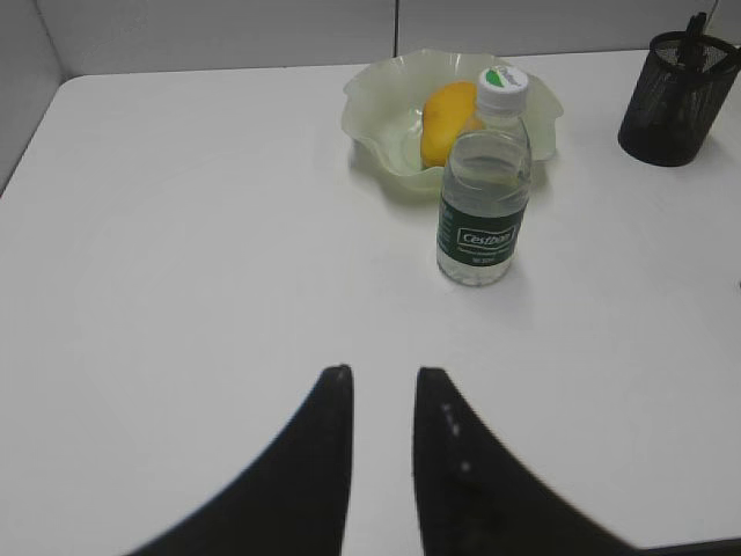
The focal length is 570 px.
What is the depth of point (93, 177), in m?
0.554
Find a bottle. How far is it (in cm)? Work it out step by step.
Pixel: (488, 168)
Edges: (445, 170), (529, 180)
Size in the image = sqrt((529 - 445)^2 + (180 - 170)^2) = 85 px
True size ≈ 5.8 cm
Depth = focal length * true size / size in the image = 570 * 5.8 / 85 = 38.9 cm
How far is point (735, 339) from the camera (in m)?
0.427
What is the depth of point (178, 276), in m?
0.468
